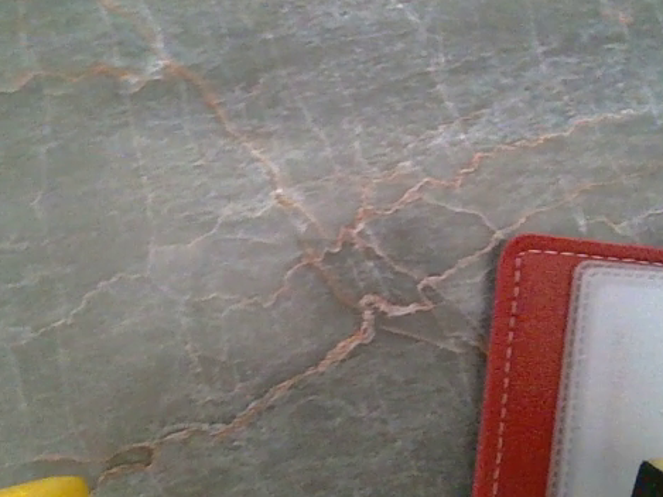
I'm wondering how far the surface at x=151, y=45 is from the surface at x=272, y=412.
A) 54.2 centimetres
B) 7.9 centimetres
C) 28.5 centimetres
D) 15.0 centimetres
B
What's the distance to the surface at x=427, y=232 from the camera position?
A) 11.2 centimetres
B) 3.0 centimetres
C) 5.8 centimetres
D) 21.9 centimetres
A
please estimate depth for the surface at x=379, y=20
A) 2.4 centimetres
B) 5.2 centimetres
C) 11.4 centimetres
C
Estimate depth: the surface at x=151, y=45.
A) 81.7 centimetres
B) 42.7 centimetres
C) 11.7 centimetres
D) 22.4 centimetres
C
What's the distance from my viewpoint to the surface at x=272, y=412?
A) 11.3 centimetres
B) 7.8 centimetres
A
